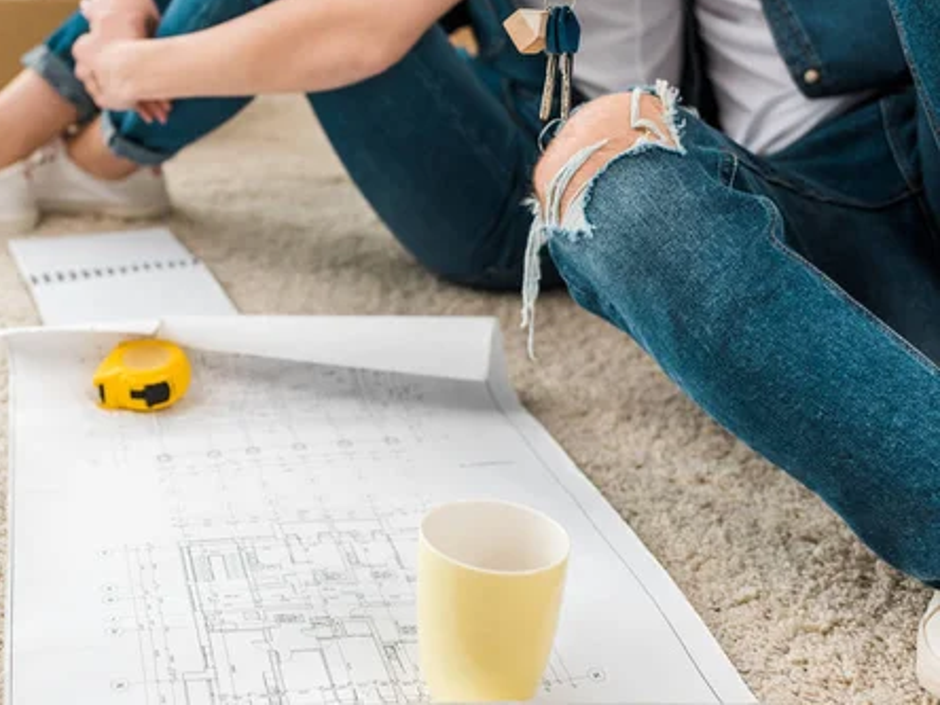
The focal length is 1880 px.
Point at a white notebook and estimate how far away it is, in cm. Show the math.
Position in the image: (117, 278)
Opposite edges: (20, 269), (223, 291)
Span in pixels = √((223 - 20)² + (291 - 269)²) = 204 px
Physical span ≈ 18.7 cm
Depth = focal length × physical span / span in pixels = 1880 × 18.7 / 204 = 172.3 cm
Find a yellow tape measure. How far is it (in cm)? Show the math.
Position in the image: (142, 375)
Opposite edges: (94, 386), (189, 367)
Span in pixels = √((189 - 94)² + (386 - 367)²) = 97 px
Physical span ≈ 7.4 cm
Depth = focal length × physical span / span in pixels = 1880 × 7.4 / 97 = 143.4 cm
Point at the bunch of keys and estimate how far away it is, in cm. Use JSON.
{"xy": [553, 43], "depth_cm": 120.7}
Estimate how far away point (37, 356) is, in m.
1.508
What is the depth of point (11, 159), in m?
1.865
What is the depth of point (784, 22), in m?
1.466
